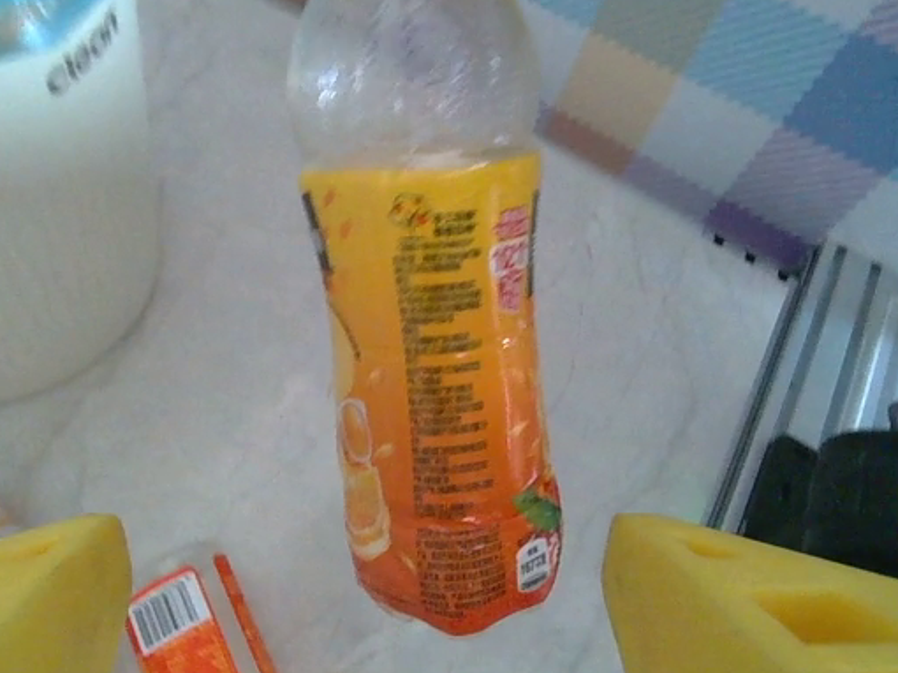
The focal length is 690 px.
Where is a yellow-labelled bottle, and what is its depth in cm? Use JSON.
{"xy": [412, 66], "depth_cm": 15.6}
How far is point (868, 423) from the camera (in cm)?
49.6
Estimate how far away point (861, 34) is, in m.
0.483
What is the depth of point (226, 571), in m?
0.390
